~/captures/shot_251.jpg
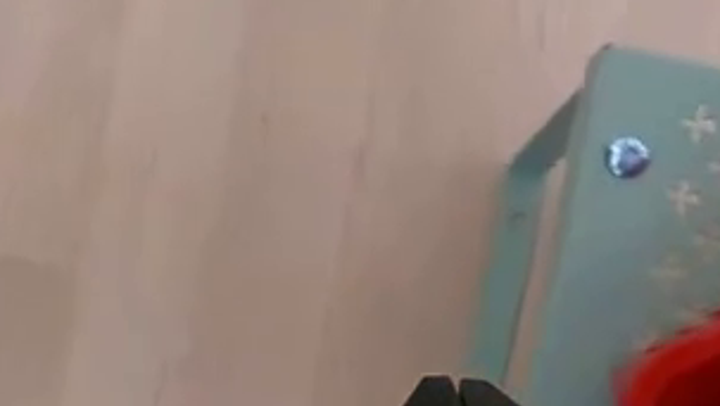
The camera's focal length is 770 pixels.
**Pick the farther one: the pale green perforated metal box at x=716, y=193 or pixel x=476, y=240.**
Pixel x=476, y=240.

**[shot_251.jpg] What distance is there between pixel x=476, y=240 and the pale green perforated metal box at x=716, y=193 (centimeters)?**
It's about 13.8 cm.

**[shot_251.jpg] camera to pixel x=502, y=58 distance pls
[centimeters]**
I'd estimate 30.1 cm.

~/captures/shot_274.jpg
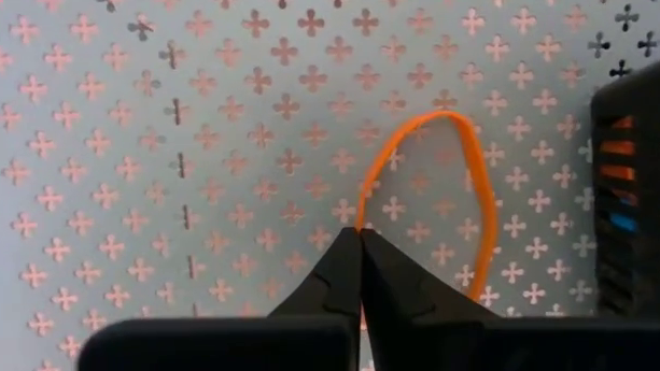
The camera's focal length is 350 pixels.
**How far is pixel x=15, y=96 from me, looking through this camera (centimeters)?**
I'd estimate 11.2 cm.

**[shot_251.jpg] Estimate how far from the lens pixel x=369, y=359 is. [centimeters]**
Approximately 29.1 cm.

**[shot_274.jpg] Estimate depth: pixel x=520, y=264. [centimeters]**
I'd estimate 12.0 cm.

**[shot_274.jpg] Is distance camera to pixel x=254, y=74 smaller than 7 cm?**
Nope.

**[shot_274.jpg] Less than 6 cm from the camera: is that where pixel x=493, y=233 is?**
Nope.

